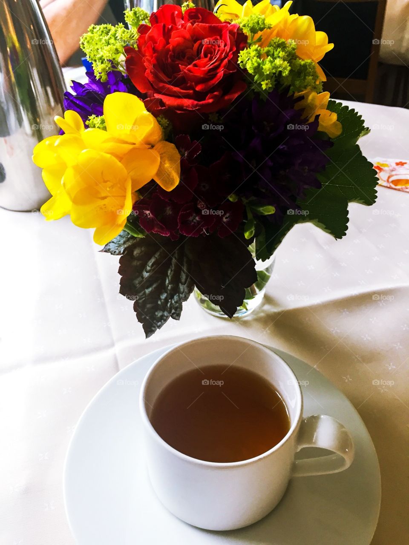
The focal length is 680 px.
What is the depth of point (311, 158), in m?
0.338
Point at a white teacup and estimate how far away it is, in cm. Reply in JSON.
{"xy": [244, 477], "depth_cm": 31.0}
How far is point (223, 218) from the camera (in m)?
0.340
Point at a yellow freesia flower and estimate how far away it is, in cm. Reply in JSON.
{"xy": [105, 165], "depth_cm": 30.7}
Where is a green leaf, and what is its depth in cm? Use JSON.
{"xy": [333, 188], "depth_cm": 38.9}
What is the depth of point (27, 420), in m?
0.402
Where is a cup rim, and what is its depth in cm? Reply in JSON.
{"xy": [208, 463], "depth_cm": 30.4}
